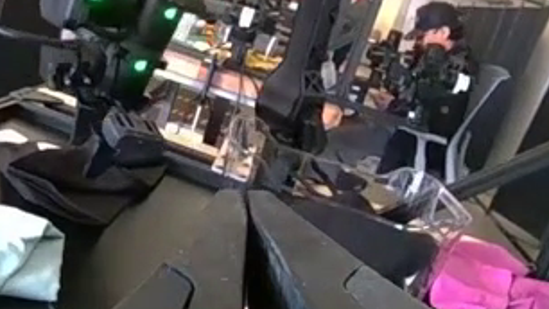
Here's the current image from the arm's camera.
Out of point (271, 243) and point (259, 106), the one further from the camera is point (259, 106).
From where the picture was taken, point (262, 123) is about thirty inches away.
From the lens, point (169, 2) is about twenty-one inches away.
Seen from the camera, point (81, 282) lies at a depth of eighteen inches.
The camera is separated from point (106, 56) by twenty-one inches.
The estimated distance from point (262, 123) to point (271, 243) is twenty-seven inches.
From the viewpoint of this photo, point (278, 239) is three inches away.
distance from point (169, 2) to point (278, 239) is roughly nineteen inches
